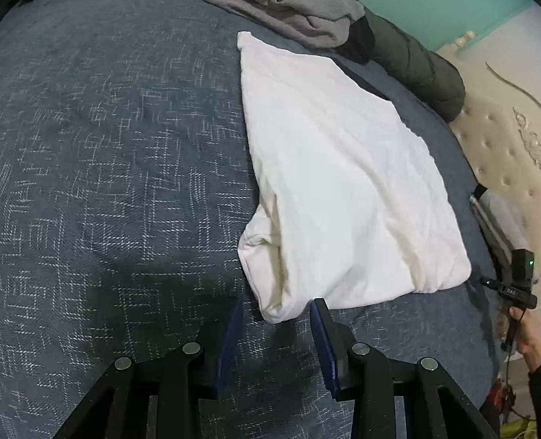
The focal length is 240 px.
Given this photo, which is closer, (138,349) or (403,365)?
(403,365)

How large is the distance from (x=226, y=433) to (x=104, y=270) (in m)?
0.108

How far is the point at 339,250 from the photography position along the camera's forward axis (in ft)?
0.494

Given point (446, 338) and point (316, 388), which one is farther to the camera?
point (446, 338)

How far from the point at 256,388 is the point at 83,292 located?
106 millimetres

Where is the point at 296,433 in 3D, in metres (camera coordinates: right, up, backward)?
(0.016, -0.130, -0.099)

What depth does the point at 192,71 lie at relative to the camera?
7.13 inches

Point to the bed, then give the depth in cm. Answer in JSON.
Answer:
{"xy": [83, 171], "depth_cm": 10.5}

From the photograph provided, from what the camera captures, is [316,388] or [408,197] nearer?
[316,388]

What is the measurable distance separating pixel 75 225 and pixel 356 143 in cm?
24.6

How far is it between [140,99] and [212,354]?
0.175 meters

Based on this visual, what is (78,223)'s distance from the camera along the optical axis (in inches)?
3.75

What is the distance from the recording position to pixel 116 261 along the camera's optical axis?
10.0 centimetres

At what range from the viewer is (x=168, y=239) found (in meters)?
0.118

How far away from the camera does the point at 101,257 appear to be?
96 millimetres

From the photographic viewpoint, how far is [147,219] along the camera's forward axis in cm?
11.7

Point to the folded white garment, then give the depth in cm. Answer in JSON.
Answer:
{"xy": [343, 179], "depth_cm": 18.8}

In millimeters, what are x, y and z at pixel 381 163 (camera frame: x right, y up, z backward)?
(124, 66, -240)

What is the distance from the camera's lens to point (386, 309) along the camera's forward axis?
17.9 cm
